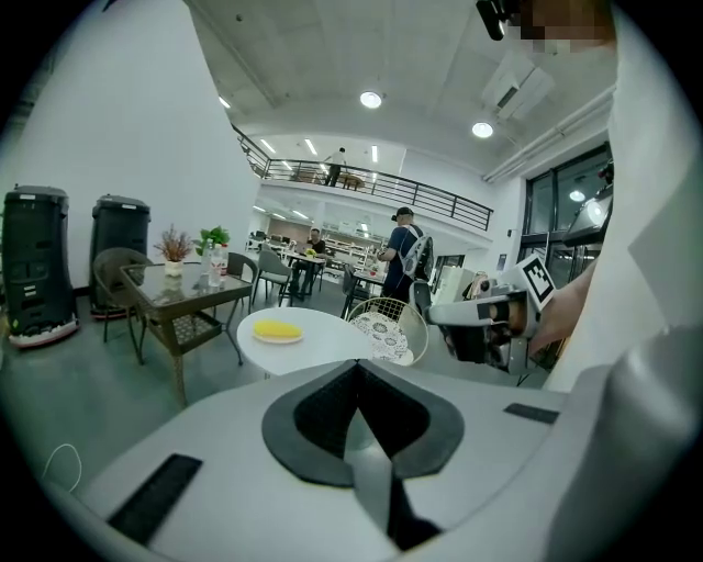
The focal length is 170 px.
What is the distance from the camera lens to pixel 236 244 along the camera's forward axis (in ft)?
9.619

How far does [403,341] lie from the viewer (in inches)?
41.38

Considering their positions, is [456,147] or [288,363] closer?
[288,363]

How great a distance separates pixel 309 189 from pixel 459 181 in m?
4.595

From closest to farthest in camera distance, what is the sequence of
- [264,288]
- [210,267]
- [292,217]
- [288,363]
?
[288,363] → [210,267] → [264,288] → [292,217]

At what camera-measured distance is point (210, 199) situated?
200.2 cm

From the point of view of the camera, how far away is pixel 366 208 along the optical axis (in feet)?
14.574

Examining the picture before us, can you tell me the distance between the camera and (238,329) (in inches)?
18.56

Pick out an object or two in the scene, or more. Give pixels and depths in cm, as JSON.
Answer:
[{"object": "corn cob", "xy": [277, 328], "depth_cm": 50.8}]

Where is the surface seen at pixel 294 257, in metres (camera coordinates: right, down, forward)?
(-0.990, -0.356, 2.642)

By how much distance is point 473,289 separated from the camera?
13.043ft

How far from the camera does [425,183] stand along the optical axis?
4315mm

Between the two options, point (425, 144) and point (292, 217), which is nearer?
point (425, 144)

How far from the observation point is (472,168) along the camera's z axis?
3.897m

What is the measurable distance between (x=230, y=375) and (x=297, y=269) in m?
2.347

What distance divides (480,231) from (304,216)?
18.208 ft

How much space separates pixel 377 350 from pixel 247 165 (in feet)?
12.535

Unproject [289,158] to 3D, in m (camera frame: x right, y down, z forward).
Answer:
(-2.337, -4.313, 4.946)
